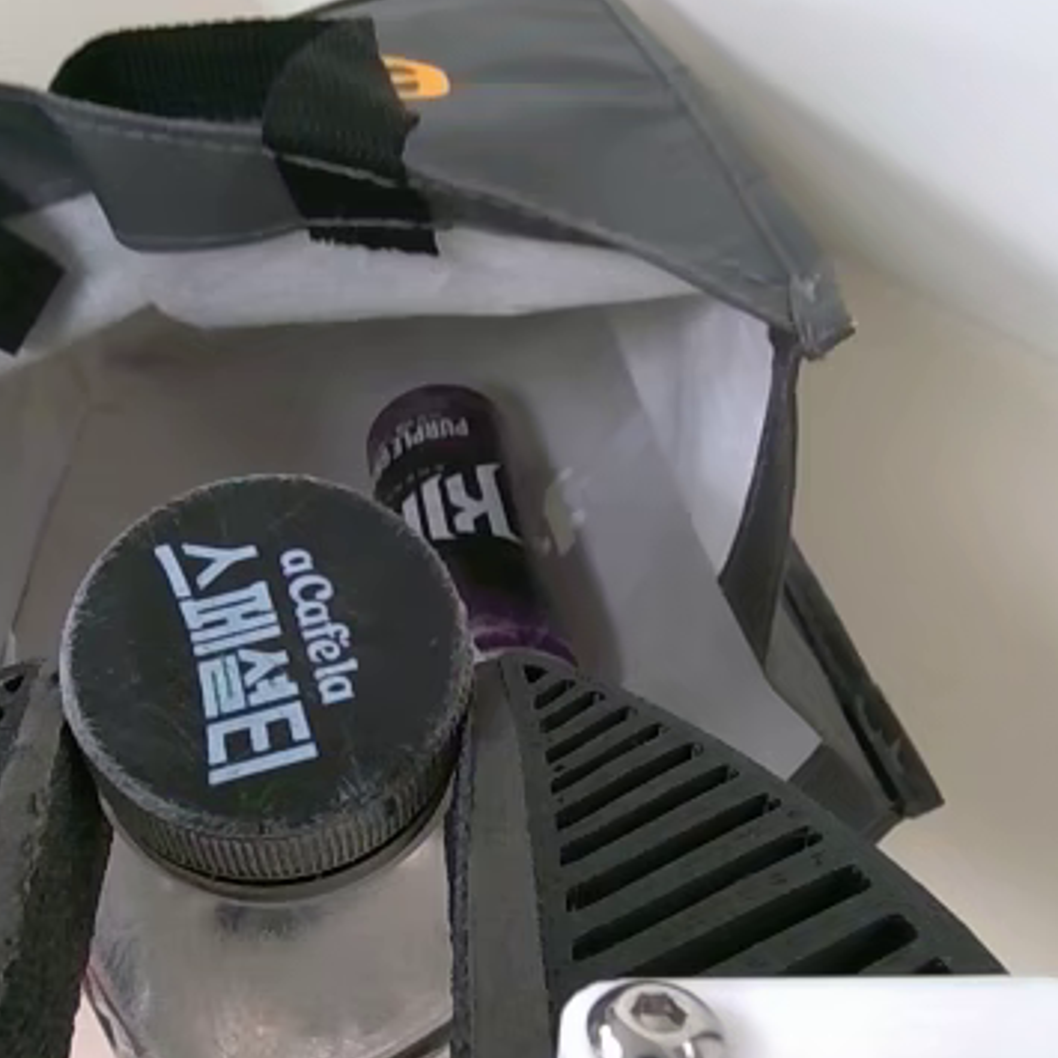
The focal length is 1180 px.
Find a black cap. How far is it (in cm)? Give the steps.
Position in the image: (269, 645)
Endpoints: (187, 495), (357, 860)
Apparent size = √((357 − 187)² + (860 − 495)²) = 403 px
Actual size ≈ 3.9 cm
Distance = focal length × actual size ÷ apparent size = 1180 × 3.9 ÷ 403 = 11.4 cm
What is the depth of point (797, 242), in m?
0.222
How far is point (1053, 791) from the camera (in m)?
0.362
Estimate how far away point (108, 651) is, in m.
0.107
